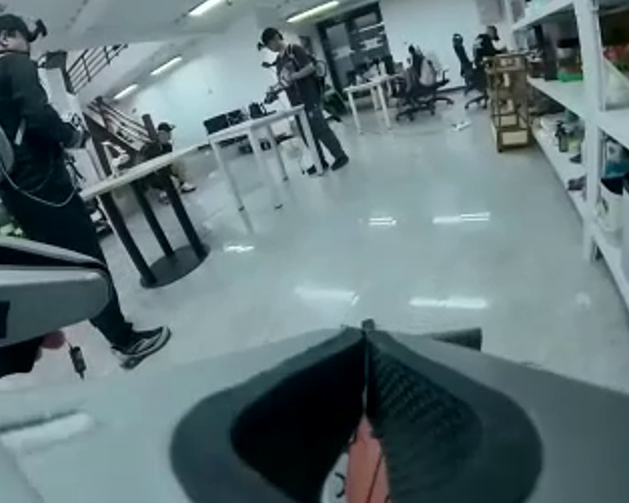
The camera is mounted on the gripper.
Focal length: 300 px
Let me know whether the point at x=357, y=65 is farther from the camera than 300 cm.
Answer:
yes
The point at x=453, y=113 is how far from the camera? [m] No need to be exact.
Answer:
3.84 m
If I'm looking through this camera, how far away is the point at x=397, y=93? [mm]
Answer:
4315 mm
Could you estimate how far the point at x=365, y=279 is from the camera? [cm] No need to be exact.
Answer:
142 cm
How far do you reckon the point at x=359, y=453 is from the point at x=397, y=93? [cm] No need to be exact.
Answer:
500 cm
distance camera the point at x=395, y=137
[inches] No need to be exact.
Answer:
140 in
